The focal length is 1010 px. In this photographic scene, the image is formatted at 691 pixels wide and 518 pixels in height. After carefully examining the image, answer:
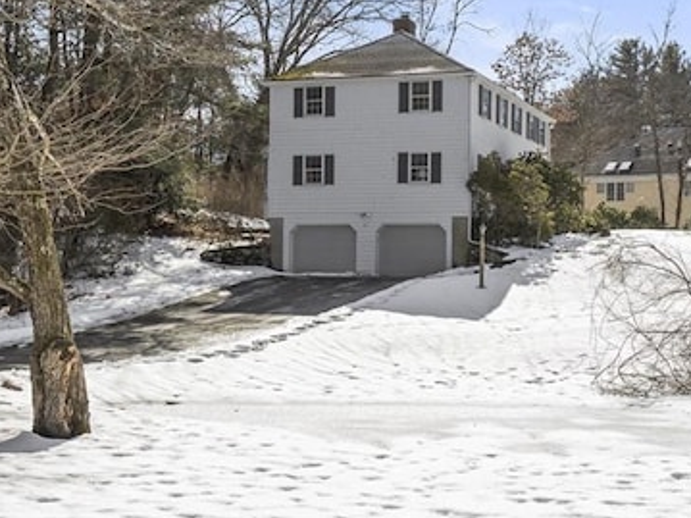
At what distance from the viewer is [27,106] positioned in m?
7.72

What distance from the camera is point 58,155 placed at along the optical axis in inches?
335

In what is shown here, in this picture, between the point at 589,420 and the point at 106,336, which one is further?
the point at 106,336

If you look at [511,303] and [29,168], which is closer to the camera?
[29,168]

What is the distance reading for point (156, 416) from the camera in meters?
9.65

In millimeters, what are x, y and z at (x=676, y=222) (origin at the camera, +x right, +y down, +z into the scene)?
(15822, -1747, 47801)

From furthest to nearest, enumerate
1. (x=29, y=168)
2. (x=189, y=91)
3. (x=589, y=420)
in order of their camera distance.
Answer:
(x=189, y=91), (x=589, y=420), (x=29, y=168)

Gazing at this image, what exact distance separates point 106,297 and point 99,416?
15.5 m

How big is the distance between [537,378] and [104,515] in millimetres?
8572

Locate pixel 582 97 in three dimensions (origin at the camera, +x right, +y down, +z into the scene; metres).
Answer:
(11.23, -7.66, 47.57)

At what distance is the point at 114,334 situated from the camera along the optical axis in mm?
18866

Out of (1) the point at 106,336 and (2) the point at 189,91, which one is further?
(2) the point at 189,91

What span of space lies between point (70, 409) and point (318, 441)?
2031mm

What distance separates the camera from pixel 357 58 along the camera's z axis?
30.9 metres

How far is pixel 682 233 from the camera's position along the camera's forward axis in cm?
3356

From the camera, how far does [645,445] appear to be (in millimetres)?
8014

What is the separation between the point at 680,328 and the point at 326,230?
19.3 metres

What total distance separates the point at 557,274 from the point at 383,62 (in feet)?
28.3

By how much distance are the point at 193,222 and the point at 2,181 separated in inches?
1099

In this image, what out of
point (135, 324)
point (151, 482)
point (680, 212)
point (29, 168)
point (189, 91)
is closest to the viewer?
point (151, 482)

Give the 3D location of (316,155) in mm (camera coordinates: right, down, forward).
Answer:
(-865, -3121, 30271)

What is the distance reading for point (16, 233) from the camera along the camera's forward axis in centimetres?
2173

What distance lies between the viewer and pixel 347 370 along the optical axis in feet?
47.9
